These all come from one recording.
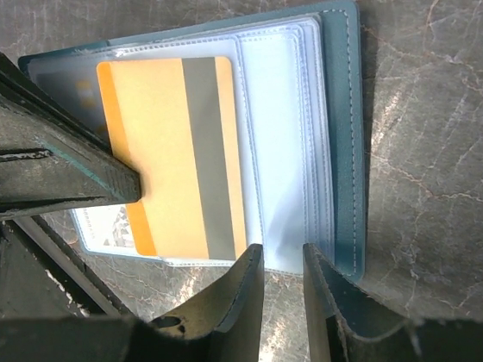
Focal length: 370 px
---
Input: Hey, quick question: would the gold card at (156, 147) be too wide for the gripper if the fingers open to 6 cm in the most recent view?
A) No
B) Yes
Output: A)
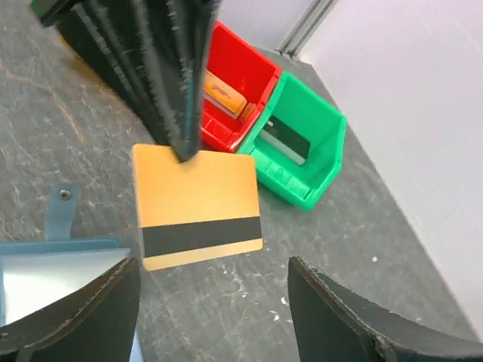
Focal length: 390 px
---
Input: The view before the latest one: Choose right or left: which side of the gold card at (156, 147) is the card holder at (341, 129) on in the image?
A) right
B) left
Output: A)
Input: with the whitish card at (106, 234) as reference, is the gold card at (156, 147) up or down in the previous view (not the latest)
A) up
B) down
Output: A)
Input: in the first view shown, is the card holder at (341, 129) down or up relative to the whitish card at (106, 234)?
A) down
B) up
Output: B)
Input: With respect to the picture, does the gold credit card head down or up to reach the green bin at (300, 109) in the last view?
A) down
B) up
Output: B)
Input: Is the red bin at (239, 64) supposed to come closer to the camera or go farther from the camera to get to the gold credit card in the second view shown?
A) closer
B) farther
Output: A)
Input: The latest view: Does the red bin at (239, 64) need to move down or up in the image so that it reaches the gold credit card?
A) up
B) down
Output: B)
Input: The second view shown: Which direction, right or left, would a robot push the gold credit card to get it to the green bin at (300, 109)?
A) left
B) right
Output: B)
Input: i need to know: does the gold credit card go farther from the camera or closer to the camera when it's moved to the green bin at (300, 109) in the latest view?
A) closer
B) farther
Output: B)
